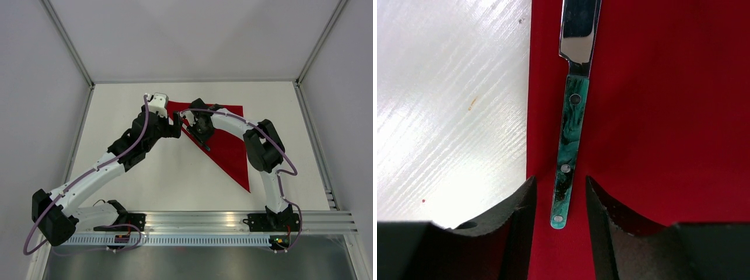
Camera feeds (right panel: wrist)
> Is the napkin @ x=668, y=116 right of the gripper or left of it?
Right.
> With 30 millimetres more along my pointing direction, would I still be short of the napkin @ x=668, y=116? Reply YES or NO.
NO.
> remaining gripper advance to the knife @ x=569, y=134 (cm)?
1.2 centimetres.
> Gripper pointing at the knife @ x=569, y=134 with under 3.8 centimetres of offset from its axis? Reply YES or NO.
YES.
